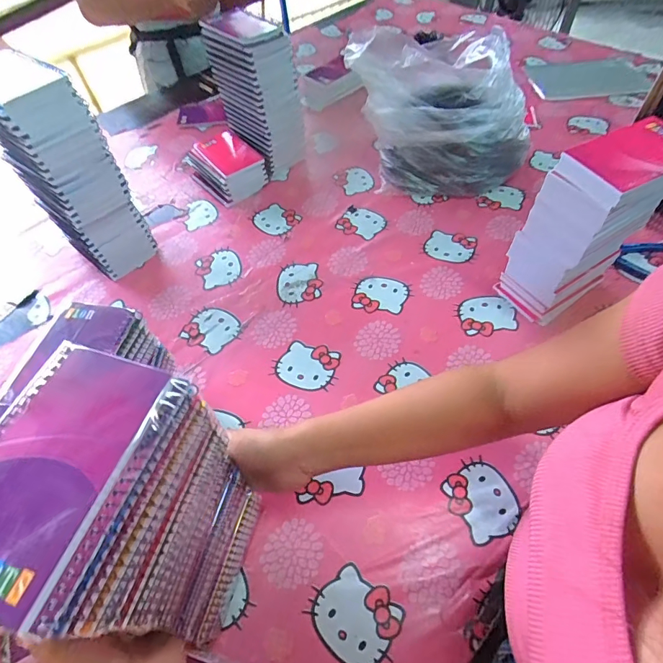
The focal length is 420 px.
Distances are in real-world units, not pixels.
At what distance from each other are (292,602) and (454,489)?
20.9cm

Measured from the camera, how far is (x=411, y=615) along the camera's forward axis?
407 millimetres

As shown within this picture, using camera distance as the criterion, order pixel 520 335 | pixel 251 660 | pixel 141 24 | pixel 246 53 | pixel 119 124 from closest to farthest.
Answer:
pixel 251 660
pixel 520 335
pixel 246 53
pixel 119 124
pixel 141 24

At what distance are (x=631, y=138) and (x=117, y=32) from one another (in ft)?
4.607

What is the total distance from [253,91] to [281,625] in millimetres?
765

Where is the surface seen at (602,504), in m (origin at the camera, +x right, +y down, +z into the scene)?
(0.146, 0.093, 0.224)

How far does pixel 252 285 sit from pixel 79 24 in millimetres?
1204

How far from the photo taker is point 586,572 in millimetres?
213

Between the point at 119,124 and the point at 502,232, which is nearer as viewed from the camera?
the point at 502,232

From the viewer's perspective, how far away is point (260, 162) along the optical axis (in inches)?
30.30

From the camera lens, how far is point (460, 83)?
0.672 m

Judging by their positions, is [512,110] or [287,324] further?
[512,110]

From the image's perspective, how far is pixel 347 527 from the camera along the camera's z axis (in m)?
0.456

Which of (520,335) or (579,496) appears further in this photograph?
(520,335)

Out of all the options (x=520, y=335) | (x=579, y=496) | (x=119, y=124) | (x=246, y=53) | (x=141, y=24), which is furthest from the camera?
(x=141, y=24)

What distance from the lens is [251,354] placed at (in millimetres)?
595

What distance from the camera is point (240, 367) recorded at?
22.77 inches

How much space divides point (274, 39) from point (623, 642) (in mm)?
815

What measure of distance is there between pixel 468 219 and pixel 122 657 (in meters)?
0.718

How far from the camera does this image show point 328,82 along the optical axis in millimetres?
972

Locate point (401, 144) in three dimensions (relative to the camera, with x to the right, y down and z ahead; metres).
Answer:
(0.123, -0.328, 0.731)

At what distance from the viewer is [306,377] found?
0.566 m

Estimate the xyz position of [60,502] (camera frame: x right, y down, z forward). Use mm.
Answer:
(-136, 86, 209)
